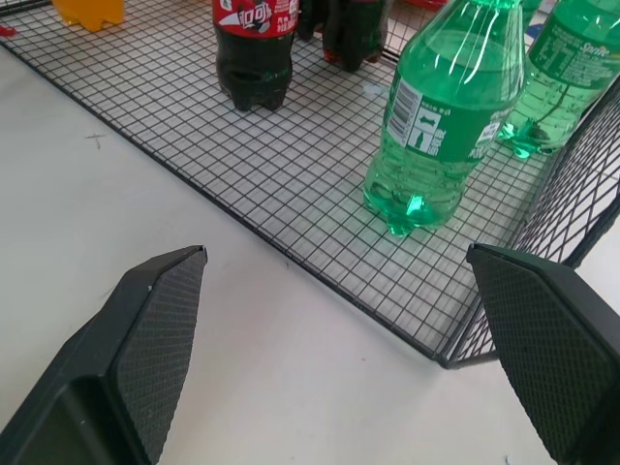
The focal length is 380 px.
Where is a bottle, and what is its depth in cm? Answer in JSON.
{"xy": [457, 84], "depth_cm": 17.4}
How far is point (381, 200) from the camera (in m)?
0.244
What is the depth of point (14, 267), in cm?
20.9
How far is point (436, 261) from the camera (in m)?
0.248
